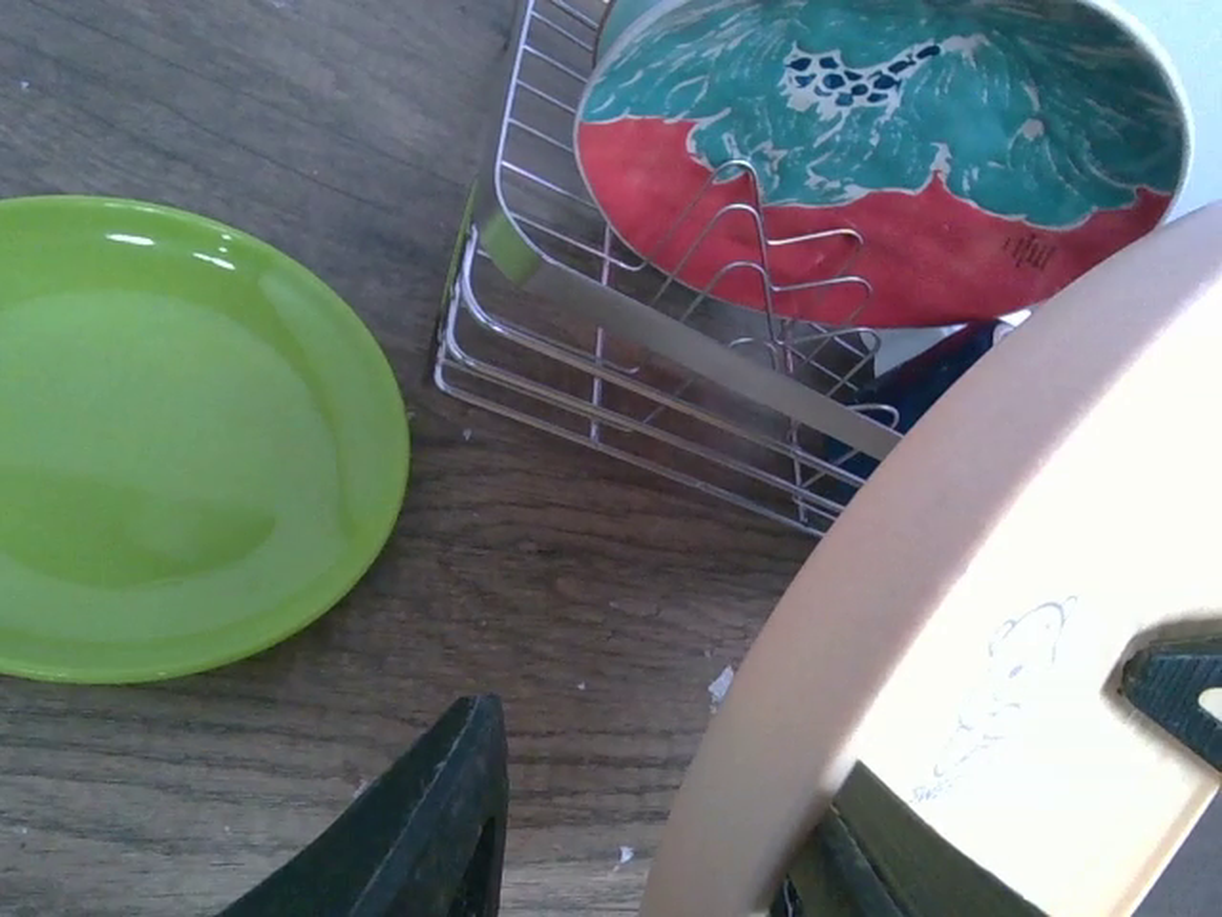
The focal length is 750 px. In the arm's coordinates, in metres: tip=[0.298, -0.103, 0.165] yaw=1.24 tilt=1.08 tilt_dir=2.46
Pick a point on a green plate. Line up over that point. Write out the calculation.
Green plate: at (205, 421)
Where the gripper would land: (623, 737)
Offset right in the image ~ -0.061 m
Offset up in the image ~ 0.116 m
Image right, in the arm's axes = (cos(yaw), sin(yaw)) = (cos(1.24), sin(1.24)) = (0.325, 0.946)
Image up, in the arm's axes = (-sin(yaw), cos(yaw)) = (-0.946, 0.325)
Move = offset right * image right + offset up * image up = -0.061 * (0.325, 0.946) + 0.116 * (-0.946, 0.325) = (-0.130, -0.020) m
New position = tip + move = (0.298, -0.103) + (-0.130, -0.020) = (0.168, -0.123) m
Distance to move = sqrt((-0.130)**2 + (-0.020)**2) = 0.132 m
Lined up before moving (within 0.02 m)? 0.132 >= 0.02, so no
